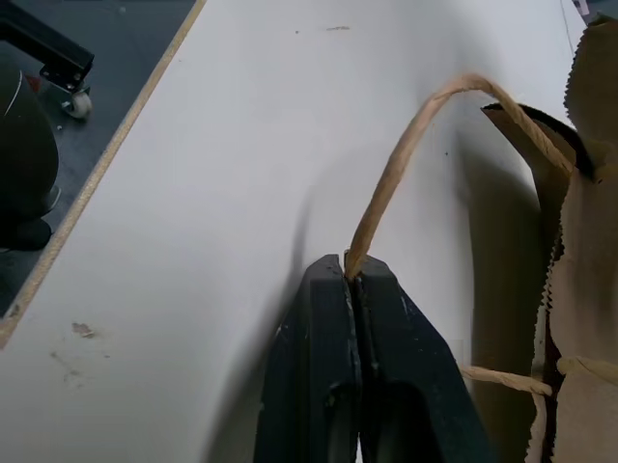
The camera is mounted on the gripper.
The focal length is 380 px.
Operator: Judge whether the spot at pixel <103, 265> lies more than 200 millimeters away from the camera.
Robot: no
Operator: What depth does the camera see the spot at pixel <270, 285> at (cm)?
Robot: 9 centimeters
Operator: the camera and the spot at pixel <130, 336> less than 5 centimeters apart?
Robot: no
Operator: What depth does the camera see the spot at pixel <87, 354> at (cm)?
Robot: 7 centimeters
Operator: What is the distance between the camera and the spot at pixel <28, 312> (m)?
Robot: 0.07 meters
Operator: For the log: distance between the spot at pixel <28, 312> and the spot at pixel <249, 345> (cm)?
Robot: 4 centimeters
